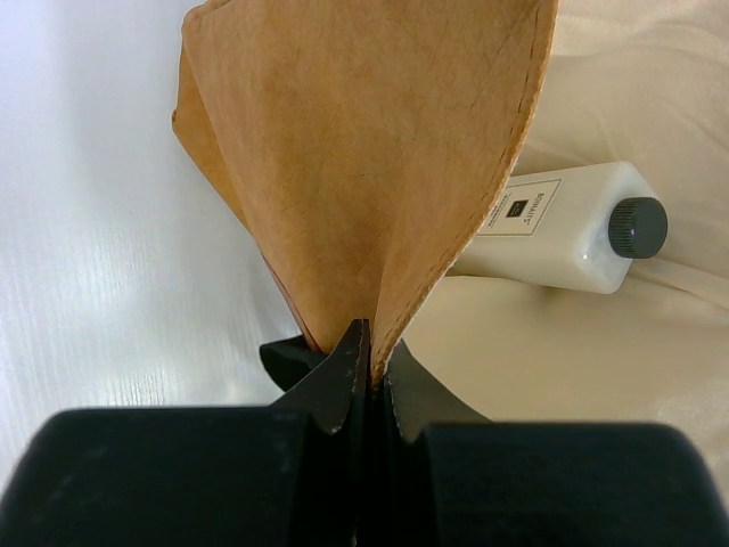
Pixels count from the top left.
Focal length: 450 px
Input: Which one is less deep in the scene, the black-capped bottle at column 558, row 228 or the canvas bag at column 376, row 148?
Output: the canvas bag
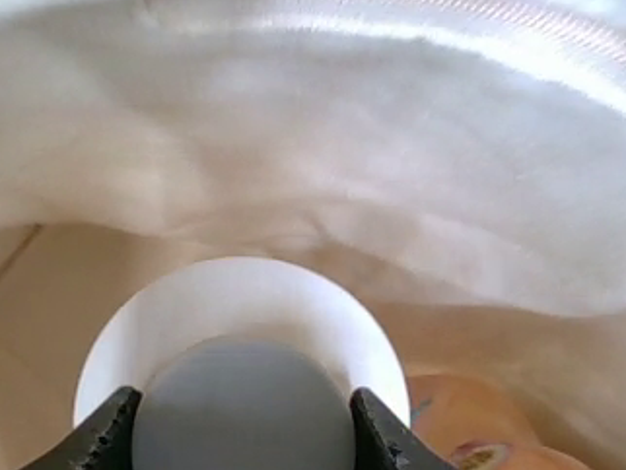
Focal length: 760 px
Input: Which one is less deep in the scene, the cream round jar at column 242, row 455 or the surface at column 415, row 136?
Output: the cream round jar at column 242, row 455
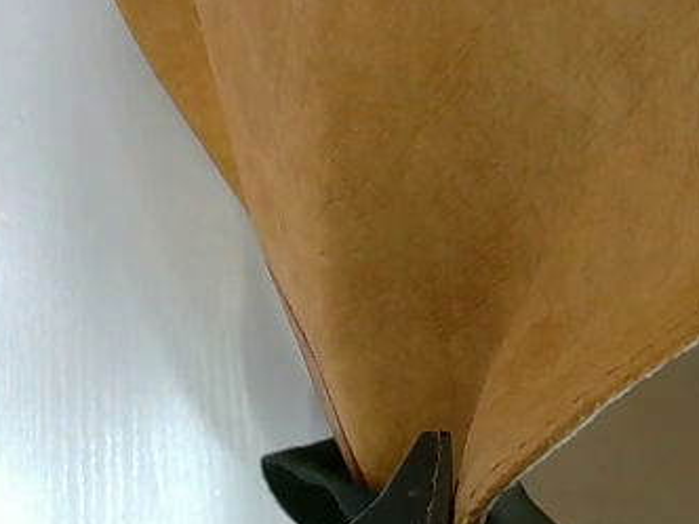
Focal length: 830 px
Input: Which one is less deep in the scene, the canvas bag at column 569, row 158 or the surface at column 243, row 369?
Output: the canvas bag at column 569, row 158
